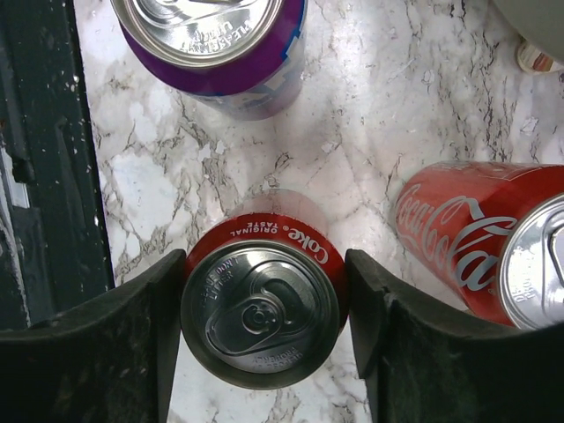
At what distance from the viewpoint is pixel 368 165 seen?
0.218m

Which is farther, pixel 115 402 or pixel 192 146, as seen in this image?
pixel 192 146

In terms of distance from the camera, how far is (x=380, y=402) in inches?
3.77

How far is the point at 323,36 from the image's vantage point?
0.207 m

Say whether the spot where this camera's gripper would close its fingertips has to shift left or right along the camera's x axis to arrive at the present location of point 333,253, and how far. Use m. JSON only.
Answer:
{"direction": "right", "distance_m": 0.024}

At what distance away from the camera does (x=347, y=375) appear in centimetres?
24.3

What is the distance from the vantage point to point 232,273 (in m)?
0.114

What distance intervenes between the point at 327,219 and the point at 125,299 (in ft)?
0.502

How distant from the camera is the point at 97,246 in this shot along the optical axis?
0.779 ft

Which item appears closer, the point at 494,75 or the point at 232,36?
the point at 232,36

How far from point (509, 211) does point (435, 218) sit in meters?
0.039

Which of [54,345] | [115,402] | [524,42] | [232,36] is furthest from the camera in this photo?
[524,42]

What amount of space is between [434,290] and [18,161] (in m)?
0.289

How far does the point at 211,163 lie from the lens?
0.223 meters

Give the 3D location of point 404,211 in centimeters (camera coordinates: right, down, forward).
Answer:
(6.9, -0.1, 19.9)

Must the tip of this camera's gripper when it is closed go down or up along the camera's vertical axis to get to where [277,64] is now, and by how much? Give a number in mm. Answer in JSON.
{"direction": "up", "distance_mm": 68}

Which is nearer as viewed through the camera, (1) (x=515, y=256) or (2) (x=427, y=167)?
(1) (x=515, y=256)

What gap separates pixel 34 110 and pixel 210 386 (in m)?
0.223

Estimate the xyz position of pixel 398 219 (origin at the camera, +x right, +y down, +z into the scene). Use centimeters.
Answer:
(6.9, 0.4, 20.7)

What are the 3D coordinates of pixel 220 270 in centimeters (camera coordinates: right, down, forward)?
(-2.1, 1.9, 11.5)

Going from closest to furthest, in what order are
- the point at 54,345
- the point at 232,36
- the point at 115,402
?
the point at 54,345
the point at 115,402
the point at 232,36

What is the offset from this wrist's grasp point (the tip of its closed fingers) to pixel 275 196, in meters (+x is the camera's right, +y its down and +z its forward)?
(0.002, -0.028, 0.054)

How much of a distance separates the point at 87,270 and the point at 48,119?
0.104m

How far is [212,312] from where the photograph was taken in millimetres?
116

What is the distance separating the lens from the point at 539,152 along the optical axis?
0.211m

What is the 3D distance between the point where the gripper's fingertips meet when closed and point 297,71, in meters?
0.082

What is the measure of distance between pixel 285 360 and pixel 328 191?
0.126 m
